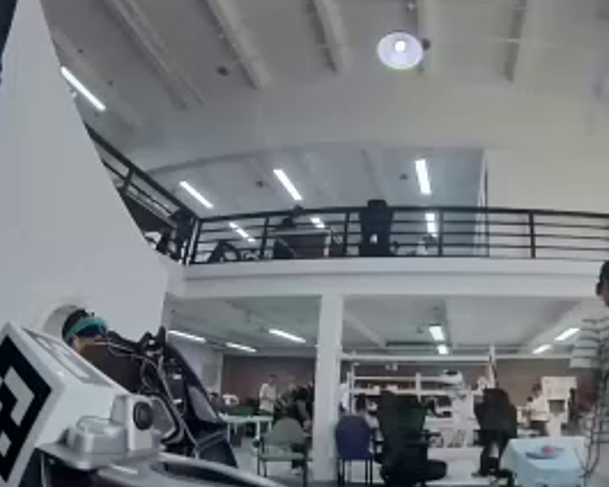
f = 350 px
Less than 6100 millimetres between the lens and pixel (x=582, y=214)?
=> yes
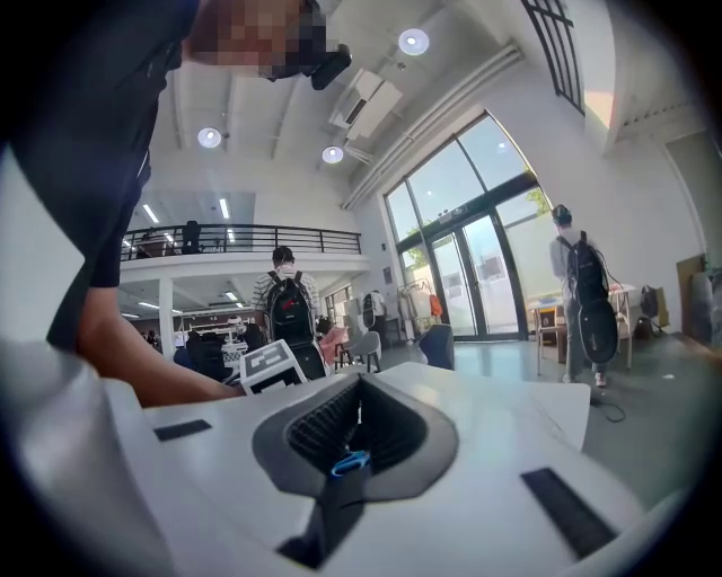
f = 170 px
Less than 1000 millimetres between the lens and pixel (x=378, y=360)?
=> no
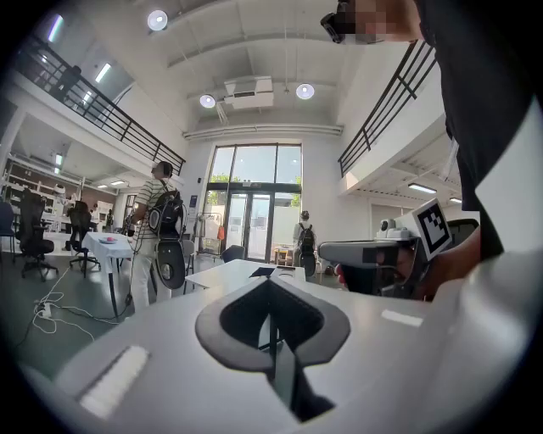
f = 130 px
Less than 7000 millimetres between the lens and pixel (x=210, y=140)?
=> yes
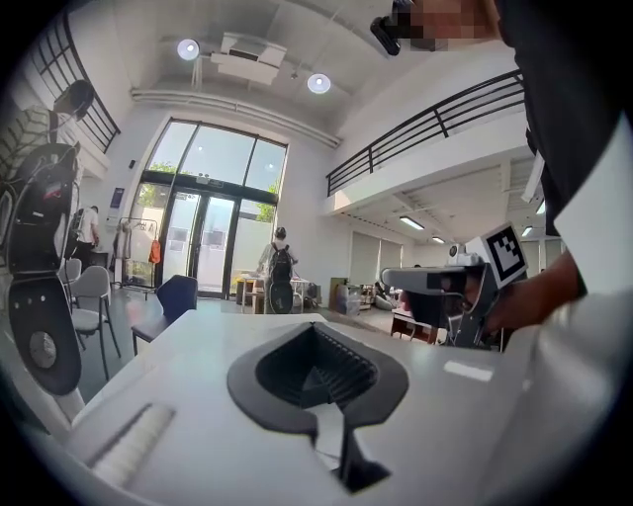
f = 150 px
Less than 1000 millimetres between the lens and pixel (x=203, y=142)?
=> no
